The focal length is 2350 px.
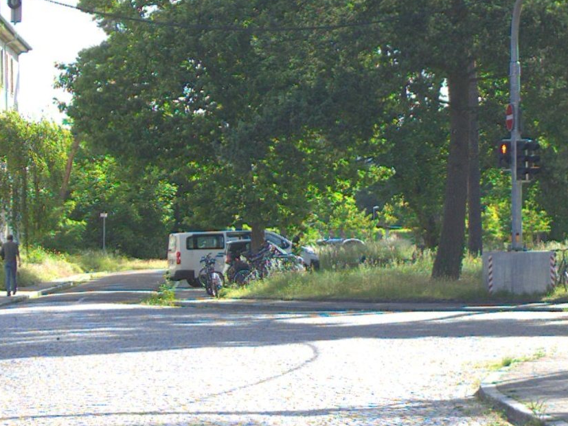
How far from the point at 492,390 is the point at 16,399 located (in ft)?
16.0

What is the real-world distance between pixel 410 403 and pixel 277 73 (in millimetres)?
47059

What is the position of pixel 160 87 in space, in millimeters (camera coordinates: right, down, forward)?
(-3734, -3766, 71250)

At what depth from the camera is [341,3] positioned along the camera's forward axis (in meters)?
56.7

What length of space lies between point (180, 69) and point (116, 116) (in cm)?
356

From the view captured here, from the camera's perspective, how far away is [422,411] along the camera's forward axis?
20.6 metres

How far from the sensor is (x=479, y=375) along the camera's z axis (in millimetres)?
26317

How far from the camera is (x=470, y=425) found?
19180 mm

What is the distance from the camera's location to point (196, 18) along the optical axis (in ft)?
226

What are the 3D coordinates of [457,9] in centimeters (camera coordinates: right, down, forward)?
(415, -482, 5648)

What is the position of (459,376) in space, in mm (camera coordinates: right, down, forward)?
(1945, 1788, 26025)

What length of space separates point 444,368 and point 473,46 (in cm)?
2811

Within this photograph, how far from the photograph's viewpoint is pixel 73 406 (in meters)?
21.1

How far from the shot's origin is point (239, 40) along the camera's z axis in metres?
68.1

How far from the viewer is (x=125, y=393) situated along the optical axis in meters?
23.0

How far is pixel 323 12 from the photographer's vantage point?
58275mm
